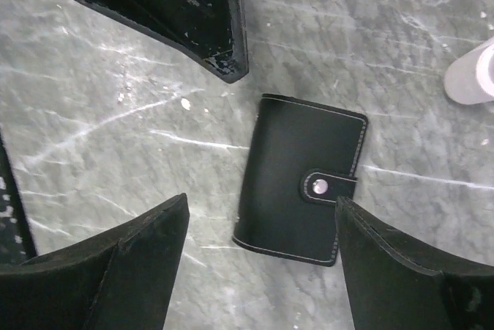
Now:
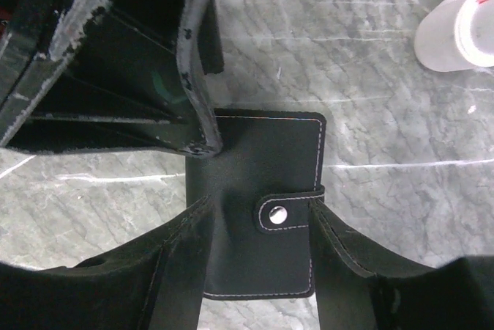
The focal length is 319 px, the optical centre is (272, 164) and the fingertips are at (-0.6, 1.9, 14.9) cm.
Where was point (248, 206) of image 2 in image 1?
[297, 174]
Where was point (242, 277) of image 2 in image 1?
[278, 236]
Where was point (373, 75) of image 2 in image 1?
[408, 99]
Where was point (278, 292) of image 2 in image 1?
[305, 257]
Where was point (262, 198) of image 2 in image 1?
[310, 170]
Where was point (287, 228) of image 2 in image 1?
[325, 200]
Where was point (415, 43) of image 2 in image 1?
[444, 80]
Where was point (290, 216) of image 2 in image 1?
[330, 191]
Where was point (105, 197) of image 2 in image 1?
[179, 154]
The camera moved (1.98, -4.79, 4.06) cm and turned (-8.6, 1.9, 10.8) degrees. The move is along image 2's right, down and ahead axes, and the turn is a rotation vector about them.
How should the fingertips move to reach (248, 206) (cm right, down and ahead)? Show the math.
Match in image 1: (297, 174)
Lens distortion: small
Without the rotation = (297, 174) rotated by (8.6, -1.9, -10.8) degrees = (283, 122)
Parallax in y = 122 - 206 = -84 px
Pixels from centre = 122 - 164 = -42 px
Depth = (focal length * move down - pixels from centre * move ahead) / parallax = (319 * (-4.79) - (-42) * 4.06) / (-84) = (-1528.01 - (-170.52)) / (-84) = -1357.49 / (-84) = 16.2 cm
Right of the camera = (x - centre x) * depth / focal length = (248 - 272) * 16.2 / 319 = -1.2 cm
Down from the camera = (y - centre y) * depth / focal length = (206 - 164) * 16.2 / 319 = 2.1 cm
From the fingertips = (right, down, depth) - fingertips = (-1.2, 2.1, 16.2) - (-0.6, 1.9, 14.9) = (-0.6, 0.2, 1.3) cm
Would the fingertips close on that exact spot? maybe
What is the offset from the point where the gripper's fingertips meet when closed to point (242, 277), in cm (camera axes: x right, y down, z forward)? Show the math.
Match in image 1: (278, 236)
Lens distortion: small
Without the rotation = (278, 236) rotated by (8.6, -1.9, -10.8) degrees = (276, 186)
Parallax in y = 186 - 277 = -91 px
Pixels from centre = 186 - 164 = 22 px
Depth = (focal length * move down - pixels from centre * move ahead) / parallax = (319 * (-4.79) - 22 * 4.06) / (-91) = (-1528.01 - 89.32) / (-91) = -1617.33 / (-91) = 17.8 cm
Right of the camera = (x - centre x) * depth / focal length = (242 - 272) * 17.8 / 319 = -1.7 cm
Down from the camera = (y - centre y) * depth / focal length = (277 - 164) * 17.8 / 319 = 6.3 cm
From the fingertips = (right, down, depth) - fingertips = (-1.7, 6.3, 17.8) - (-0.6, 1.9, 14.9) = (-1.1, 4.4, 2.9) cm
Would the fingertips close on that exact spot? no
